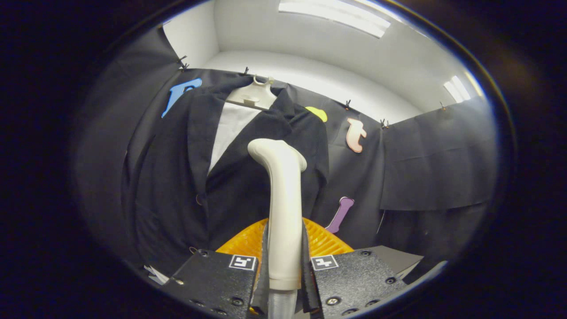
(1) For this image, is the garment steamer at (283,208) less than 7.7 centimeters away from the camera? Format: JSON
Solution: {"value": false}
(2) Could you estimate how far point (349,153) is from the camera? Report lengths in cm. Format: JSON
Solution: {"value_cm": 87.4}
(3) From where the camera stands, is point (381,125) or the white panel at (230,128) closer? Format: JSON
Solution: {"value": "white panel at (230,128)"}
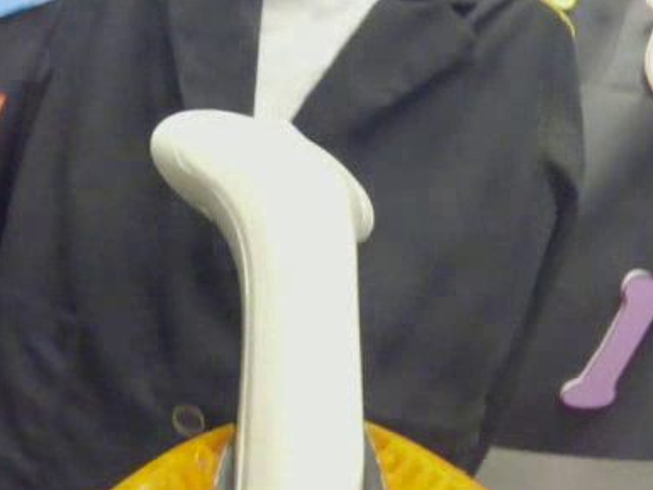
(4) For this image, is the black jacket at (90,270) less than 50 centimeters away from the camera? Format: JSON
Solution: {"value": true}
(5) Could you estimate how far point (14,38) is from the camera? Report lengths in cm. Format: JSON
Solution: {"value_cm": 76.0}
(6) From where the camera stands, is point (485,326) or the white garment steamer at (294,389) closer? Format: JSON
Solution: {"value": "white garment steamer at (294,389)"}
